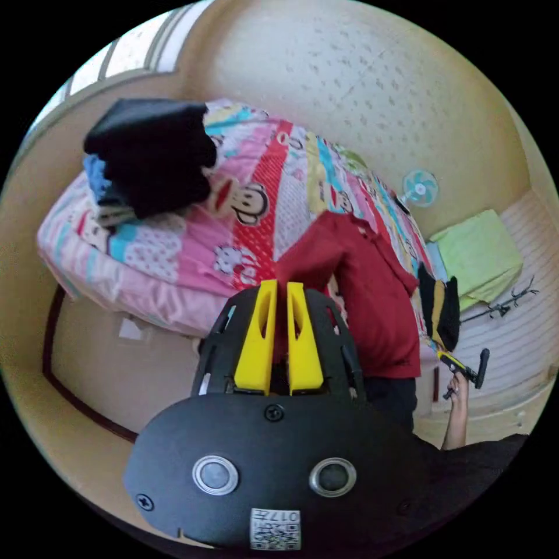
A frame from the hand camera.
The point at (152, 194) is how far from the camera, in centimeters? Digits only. 23.2
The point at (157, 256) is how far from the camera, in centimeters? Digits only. 27.1
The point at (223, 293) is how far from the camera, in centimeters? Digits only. 30.5
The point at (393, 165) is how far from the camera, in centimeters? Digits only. 114.9
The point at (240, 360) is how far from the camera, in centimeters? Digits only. 6.8
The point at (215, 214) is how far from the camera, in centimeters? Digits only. 37.9
